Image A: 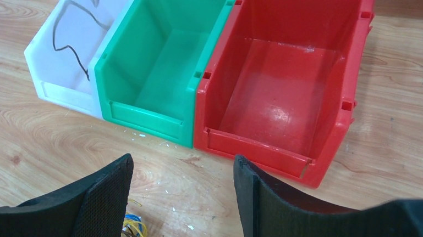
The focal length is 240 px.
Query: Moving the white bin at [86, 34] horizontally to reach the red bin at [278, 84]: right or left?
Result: right
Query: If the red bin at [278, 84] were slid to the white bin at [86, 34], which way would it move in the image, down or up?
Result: up
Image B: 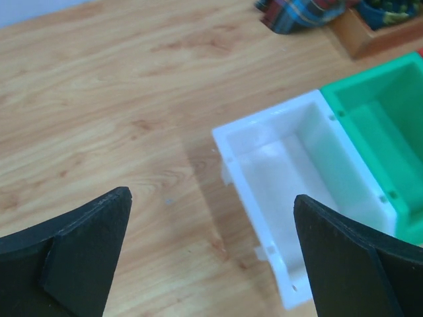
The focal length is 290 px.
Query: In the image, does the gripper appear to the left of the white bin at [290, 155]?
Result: yep
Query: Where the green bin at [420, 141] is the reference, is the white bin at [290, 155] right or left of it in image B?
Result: left
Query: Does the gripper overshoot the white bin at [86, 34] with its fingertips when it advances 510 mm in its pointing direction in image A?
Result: yep
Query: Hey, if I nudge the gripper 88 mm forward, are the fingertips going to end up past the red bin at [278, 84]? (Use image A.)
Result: nope
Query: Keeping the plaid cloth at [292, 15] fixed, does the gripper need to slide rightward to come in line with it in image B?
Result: yep
